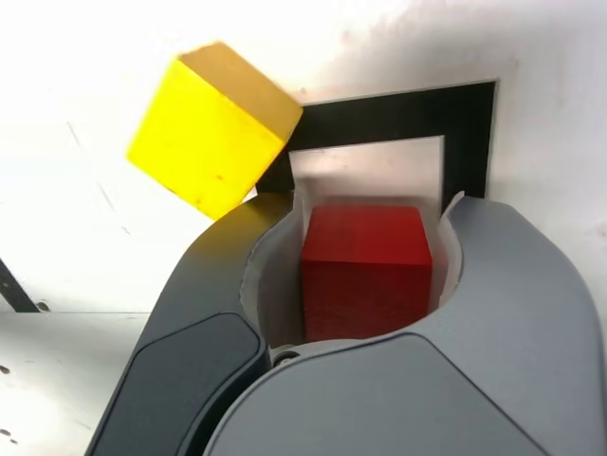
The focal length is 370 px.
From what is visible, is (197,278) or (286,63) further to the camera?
(286,63)

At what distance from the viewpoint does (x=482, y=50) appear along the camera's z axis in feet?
0.407

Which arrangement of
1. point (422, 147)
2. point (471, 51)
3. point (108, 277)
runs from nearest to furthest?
point (471, 51) < point (422, 147) < point (108, 277)

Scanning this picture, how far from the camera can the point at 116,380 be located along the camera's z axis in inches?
10.73

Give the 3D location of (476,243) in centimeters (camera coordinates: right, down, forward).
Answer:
(4.0, 0.3, 8.4)

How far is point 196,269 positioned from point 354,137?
0.087 metres

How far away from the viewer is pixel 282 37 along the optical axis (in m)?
0.132

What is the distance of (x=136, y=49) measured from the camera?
142 mm

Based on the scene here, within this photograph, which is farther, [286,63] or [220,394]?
[286,63]

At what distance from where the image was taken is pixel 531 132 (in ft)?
0.445

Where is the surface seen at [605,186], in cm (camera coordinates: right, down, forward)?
(11.8, -1.6, 14.2)

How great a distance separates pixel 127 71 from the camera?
0.147 metres

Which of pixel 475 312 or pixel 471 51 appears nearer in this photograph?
pixel 475 312

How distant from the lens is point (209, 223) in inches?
7.13

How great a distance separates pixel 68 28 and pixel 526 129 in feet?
0.583

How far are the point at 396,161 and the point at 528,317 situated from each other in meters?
0.096

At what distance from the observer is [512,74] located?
0.127 m

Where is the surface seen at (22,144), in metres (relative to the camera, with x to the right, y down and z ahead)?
(-0.131, -0.039, 0.173)

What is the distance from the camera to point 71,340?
0.832ft

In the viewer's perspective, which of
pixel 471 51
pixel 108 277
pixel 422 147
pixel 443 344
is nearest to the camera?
pixel 443 344

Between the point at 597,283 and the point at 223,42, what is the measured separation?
19.0 cm

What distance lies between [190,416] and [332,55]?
0.398 feet

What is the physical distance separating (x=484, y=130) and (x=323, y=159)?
62 millimetres
